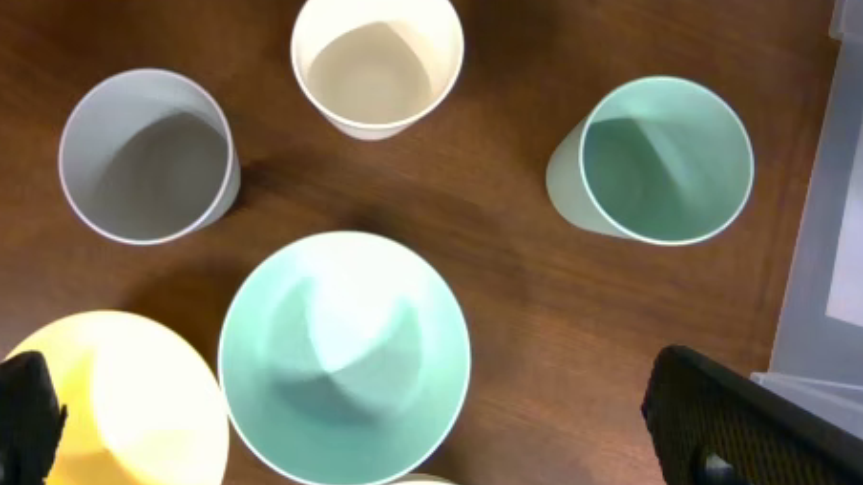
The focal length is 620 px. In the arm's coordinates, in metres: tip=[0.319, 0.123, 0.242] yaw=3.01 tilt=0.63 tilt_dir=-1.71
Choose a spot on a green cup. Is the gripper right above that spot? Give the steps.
Green cup: at (346, 350)
Going straight down, the gripper lands at: (354, 304)
Error right in the image ~ -0.005 m
Error up in the image ~ -0.024 m
Image right, in the arm's axes = (cos(yaw), sin(yaw)) = (cos(3.01), sin(3.01)) = (-0.991, 0.131)
Image up, in the arm's axes = (-sin(yaw), cos(yaw)) = (-0.131, -0.991)
Move = error right * image right + error up * image up = -0.005 * (-0.991, 0.131) + (-0.024) * (-0.131, -0.991) = (0.008, 0.023) m
New position = tip + move = (0.319, 0.123) + (0.008, 0.023) = (0.327, 0.146) m
Length of the move = sqrt(0.008**2 + 0.023**2) = 0.024 m
Lined up (within 0.02 m)? 0.024 >= 0.02, so no
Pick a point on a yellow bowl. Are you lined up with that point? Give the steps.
Yellow bowl: at (142, 449)
Going straight down, the gripper lands at: (354, 304)
Error right in the image ~ -0.114 m
Error up in the image ~ -0.078 m
Image right, in the arm's axes = (cos(yaw), sin(yaw)) = (cos(3.01), sin(3.01)) = (-0.991, 0.131)
Image up, in the arm's axes = (-sin(yaw), cos(yaw)) = (-0.131, -0.991)
Move = error right * image right + error up * image up = -0.114 * (-0.991, 0.131) + (-0.078) * (-0.131, -0.991) = (0.123, 0.062) m
New position = tip + move = (0.319, 0.123) + (0.123, 0.062) = (0.442, 0.185) m
Length of the move = sqrt(0.123**2 + 0.062**2) = 0.138 m
Lined up (within 0.02 m)? 0.138 >= 0.02, so no
